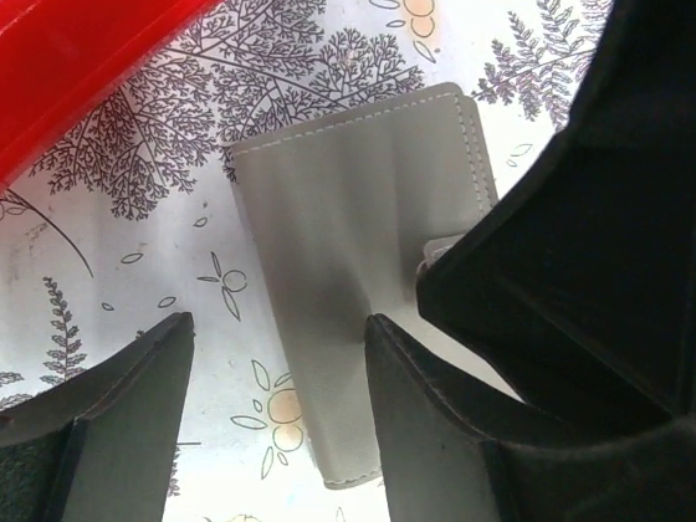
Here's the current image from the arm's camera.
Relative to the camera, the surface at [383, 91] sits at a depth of 167 mm.
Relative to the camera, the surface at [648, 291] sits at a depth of 83 mm.
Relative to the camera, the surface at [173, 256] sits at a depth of 145 mm.
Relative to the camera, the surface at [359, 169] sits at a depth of 159 mm.
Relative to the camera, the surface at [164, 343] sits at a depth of 115 mm.
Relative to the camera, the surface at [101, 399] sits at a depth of 82 mm.
